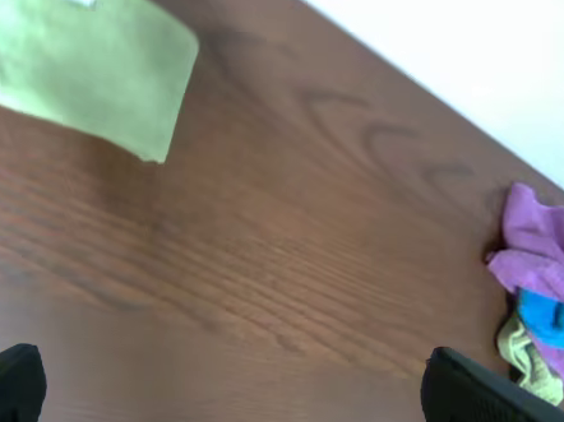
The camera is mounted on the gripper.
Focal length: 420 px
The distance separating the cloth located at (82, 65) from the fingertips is 25.6 cm.
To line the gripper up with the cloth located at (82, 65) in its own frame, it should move 10.1 cm left and 4.3 cm up.
